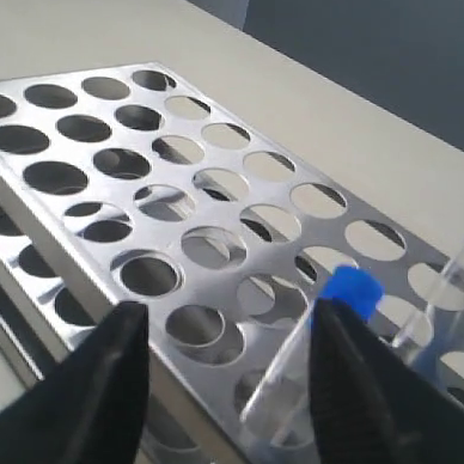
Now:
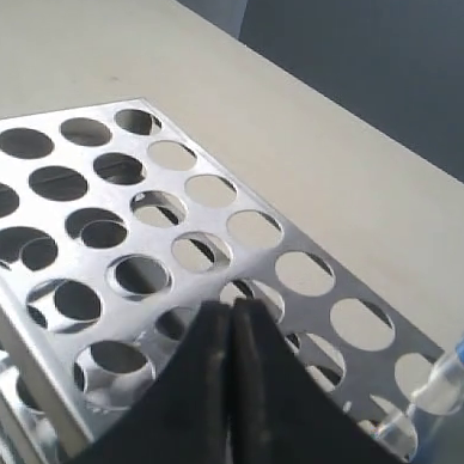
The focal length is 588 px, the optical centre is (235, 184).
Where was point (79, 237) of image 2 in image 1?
[106, 170]
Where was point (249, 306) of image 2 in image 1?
on the gripper
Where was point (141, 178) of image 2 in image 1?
[160, 126]
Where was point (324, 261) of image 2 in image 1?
[337, 191]
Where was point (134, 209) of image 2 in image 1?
[156, 151]
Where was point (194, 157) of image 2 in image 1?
[208, 109]
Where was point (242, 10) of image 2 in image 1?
[243, 10]
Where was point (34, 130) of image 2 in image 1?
[58, 86]
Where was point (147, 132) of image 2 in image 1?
[163, 88]
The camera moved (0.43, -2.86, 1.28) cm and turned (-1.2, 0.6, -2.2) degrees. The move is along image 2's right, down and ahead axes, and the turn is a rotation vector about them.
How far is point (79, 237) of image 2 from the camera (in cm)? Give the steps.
Same point in image 1: (106, 170)
Lens distortion: small
Without the rotation = (106, 170) rotated by (1.2, -0.6, 2.2) degrees = (100, 153)
Shift in y = 153 − 237 = -84 px
Pixels from centre = 153 − 184 = -31 px
Depth = (focal length × move down − pixels from centre × move ahead) / shift = (588 × (-2.86) − (-31) × 1.28) / (-84) = (-1681.68 − (-39.68)) / (-84) = -1642 / (-84) = 19.5 cm
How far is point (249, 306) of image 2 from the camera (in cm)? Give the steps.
Same point in image 1: it moves with the camera, so can't triangulate
Depth by eye ≈ 11.2 cm
